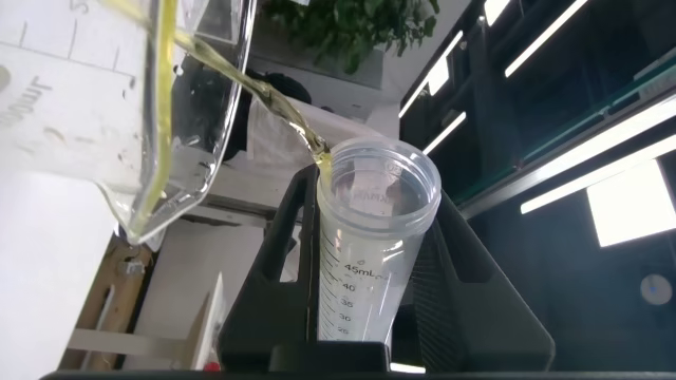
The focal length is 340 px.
In this photo, of the spot at pixel 664,135 and the spot at pixel 571,319, the one closer to the camera is the spot at pixel 664,135.
Seen from the camera, the spot at pixel 499,53 lies at a depth of 4.4 m.
The spot at pixel 487,31 lies at roughly 4.6 m from the camera.
